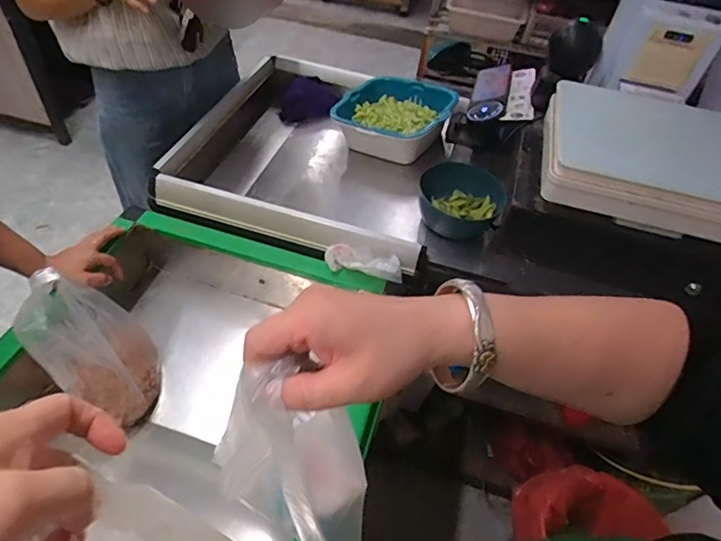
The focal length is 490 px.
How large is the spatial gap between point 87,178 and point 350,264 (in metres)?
2.080

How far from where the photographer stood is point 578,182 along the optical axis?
27.84 inches

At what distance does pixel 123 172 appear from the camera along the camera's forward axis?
122.1cm

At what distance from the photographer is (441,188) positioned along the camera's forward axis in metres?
0.931

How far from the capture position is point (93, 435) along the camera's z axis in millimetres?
254

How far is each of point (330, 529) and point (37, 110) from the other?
8.584 ft

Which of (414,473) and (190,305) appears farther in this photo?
(414,473)

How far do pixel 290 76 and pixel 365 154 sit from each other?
0.359m

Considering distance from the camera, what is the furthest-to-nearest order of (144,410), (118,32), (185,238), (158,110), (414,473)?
(414,473) → (158,110) → (118,32) → (185,238) → (144,410)

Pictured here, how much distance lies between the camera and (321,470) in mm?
399

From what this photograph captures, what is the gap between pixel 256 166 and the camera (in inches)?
44.38

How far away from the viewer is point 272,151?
1.174m

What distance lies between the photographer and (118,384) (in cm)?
72.9

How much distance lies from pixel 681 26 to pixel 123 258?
43.31 inches

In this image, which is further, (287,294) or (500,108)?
(500,108)

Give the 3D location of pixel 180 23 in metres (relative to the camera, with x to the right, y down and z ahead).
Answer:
(-0.349, -0.479, 0.952)

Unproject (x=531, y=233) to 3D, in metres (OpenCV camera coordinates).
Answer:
(0.280, -0.061, 0.809)

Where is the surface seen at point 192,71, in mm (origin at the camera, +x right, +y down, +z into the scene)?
(-397, -471, 1161)

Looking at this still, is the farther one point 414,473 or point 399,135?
point 414,473

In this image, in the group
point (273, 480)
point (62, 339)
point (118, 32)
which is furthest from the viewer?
point (118, 32)

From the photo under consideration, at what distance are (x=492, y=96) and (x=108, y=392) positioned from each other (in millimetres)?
940

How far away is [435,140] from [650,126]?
1.335ft

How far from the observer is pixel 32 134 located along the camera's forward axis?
2422mm
